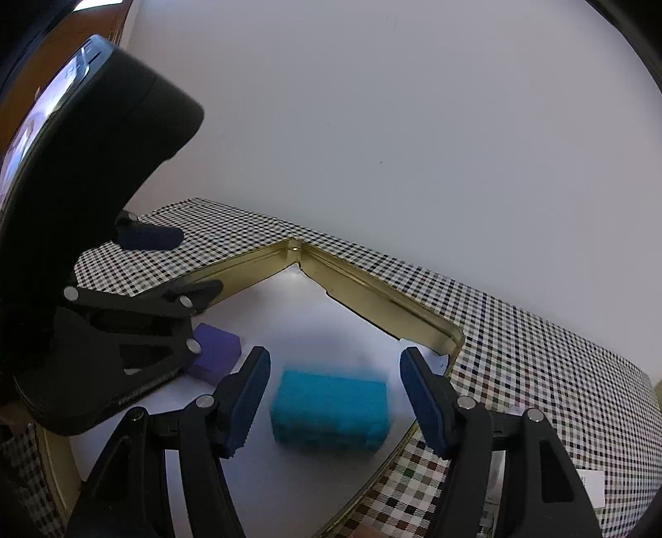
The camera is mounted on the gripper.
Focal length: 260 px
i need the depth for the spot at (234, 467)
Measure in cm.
11.1 centimeters.
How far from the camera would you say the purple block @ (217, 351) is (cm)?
15.6 centimeters.
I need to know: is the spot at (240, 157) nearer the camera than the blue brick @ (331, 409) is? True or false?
False.
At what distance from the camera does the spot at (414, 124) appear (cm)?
28.8 centimeters.
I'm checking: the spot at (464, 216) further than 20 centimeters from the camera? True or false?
True.
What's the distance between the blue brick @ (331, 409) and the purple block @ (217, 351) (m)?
0.087 meters.
